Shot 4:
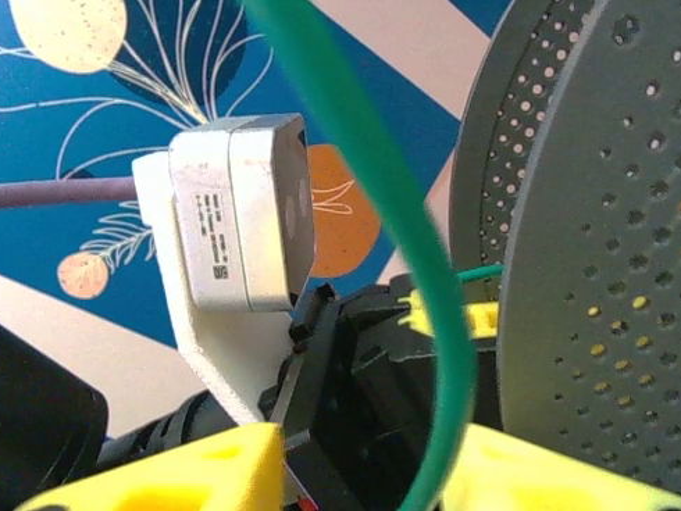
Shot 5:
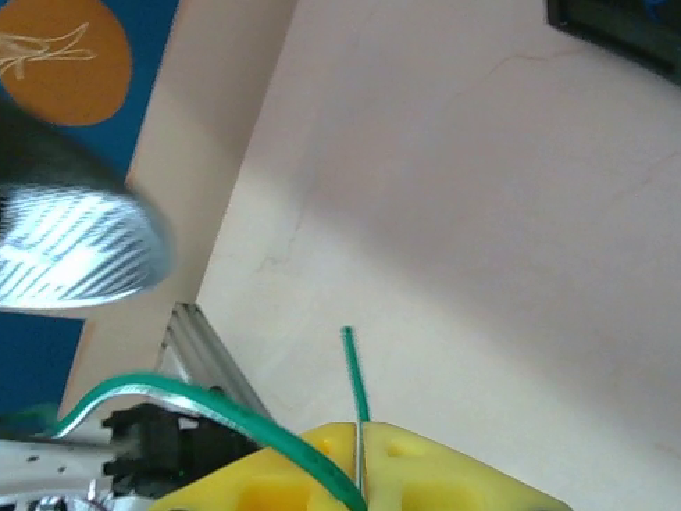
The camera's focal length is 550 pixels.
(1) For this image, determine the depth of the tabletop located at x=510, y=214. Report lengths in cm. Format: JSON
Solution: {"estimate_cm": 39.1}
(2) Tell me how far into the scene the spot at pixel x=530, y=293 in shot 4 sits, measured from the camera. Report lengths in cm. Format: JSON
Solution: {"estimate_cm": 7.9}
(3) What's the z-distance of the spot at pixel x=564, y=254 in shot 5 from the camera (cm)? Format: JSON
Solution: {"estimate_cm": 35.1}
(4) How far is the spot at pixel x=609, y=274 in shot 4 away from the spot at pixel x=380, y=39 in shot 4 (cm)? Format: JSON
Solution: {"estimate_cm": 61.7}
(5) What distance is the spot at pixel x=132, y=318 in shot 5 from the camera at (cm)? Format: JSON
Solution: {"estimate_cm": 85.3}
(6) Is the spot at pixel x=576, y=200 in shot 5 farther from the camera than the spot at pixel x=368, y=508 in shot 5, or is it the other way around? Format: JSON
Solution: {"estimate": "spot at pixel x=576, y=200 in shot 5"}
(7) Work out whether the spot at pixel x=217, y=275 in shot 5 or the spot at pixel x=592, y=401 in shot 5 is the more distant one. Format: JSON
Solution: {"estimate": "spot at pixel x=217, y=275 in shot 5"}
